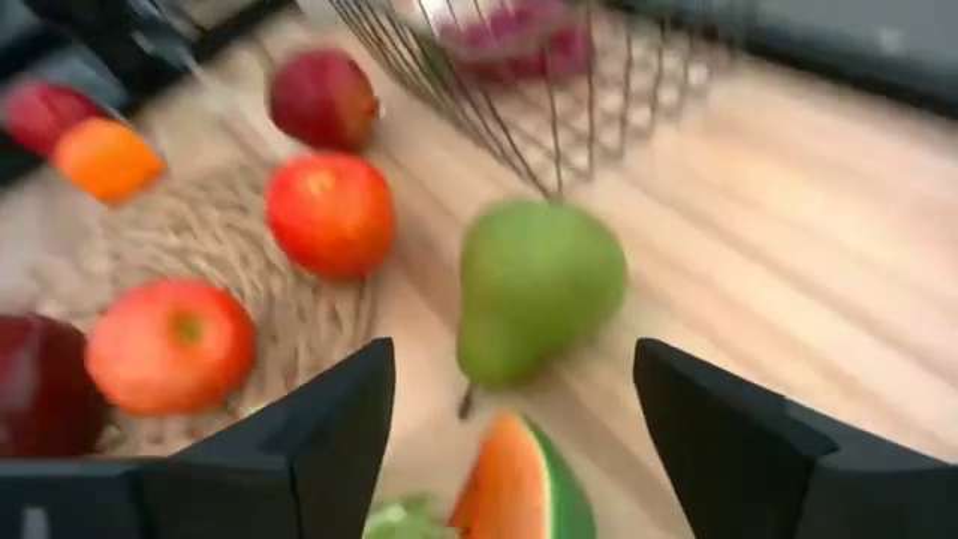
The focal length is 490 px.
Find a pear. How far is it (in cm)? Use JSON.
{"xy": [544, 271], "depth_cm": 20.2}
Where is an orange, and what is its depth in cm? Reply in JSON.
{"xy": [108, 162], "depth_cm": 44.1}
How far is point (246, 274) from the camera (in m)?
0.34
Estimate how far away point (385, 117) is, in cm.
41.8
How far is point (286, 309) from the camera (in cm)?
30.7
